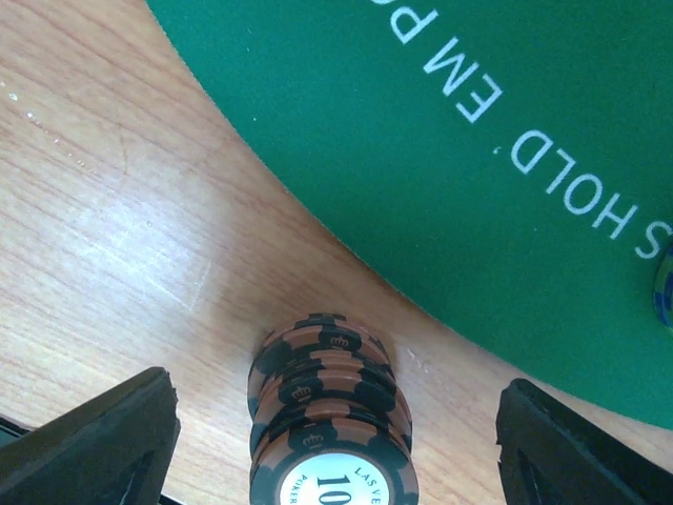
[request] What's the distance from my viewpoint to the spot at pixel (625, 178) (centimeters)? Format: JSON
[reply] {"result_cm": 10.4}
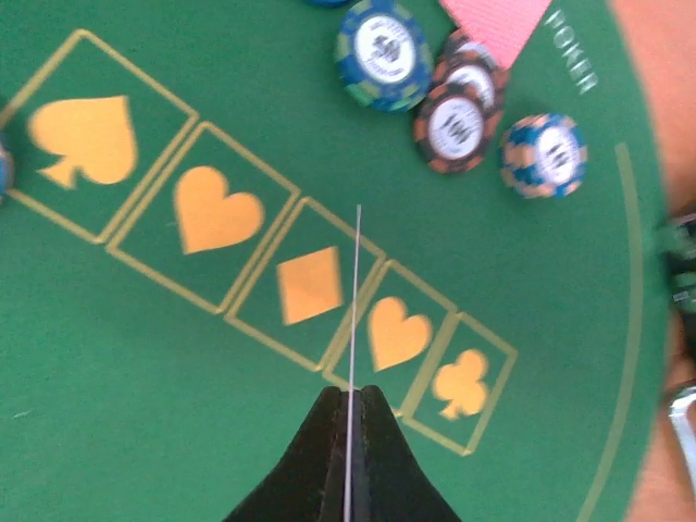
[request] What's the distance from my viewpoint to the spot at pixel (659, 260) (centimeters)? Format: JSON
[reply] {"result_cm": 27.0}
